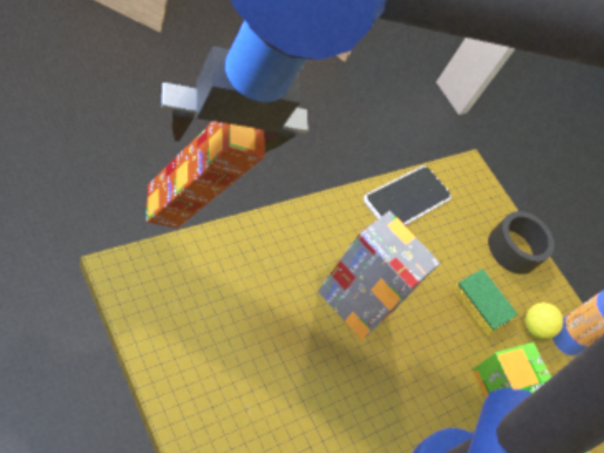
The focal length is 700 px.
Estimate how far from the lens the phone @ <409, 196> is. Tell me briefly.

Looks like 118.8 cm.

Can you measure the point at <458, 304> to the box @ <377, 274>? Tell me briefly.

I'd say 24.9 cm.

Quick one: depth of the box @ <377, 274>? Tell me briefly.

92.0 cm or so.

what depth is the point at <345, 299> at
Tell me briefly.

That's 99.8 cm.

